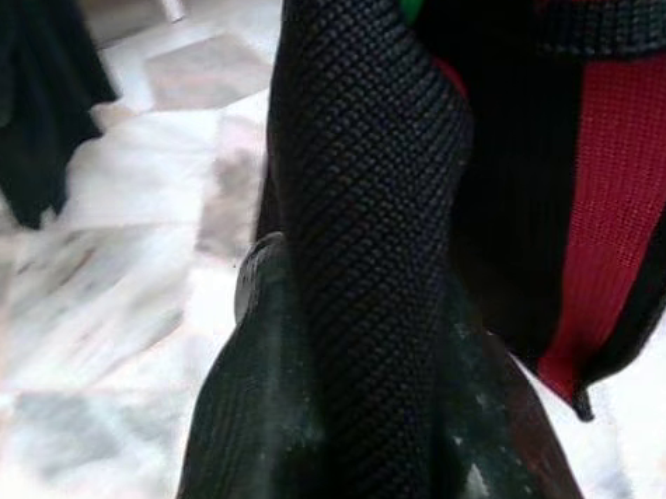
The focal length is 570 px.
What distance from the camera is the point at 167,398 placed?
80.8 cm

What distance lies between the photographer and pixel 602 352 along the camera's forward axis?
0.10m

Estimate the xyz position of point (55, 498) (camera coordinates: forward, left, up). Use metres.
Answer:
(0.758, 0.375, -0.336)

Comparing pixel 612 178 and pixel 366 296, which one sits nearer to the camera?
pixel 366 296

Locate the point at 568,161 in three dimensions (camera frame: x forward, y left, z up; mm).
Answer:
(78, -32, 12)

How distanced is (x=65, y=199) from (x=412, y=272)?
1.05 meters

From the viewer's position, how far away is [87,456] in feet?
2.56

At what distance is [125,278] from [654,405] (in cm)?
79.9

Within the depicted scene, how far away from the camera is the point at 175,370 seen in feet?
2.71

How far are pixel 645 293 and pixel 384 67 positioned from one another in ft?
0.20

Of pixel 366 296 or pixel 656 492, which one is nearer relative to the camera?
pixel 366 296

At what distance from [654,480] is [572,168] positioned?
0.82 m

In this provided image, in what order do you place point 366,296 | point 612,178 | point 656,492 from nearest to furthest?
point 366,296 < point 612,178 < point 656,492

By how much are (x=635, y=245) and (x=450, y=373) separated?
0.134 feet

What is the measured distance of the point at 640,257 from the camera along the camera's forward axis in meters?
0.09

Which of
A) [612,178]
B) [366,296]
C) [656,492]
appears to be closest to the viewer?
[366,296]

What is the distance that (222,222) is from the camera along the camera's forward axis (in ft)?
3.14

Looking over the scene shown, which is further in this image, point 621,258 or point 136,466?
point 136,466

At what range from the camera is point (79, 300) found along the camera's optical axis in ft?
2.95

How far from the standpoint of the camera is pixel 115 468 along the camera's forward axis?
0.77 meters

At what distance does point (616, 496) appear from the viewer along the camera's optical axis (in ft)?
2.41

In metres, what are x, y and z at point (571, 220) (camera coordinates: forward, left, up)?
(0.084, -0.035, 0.004)
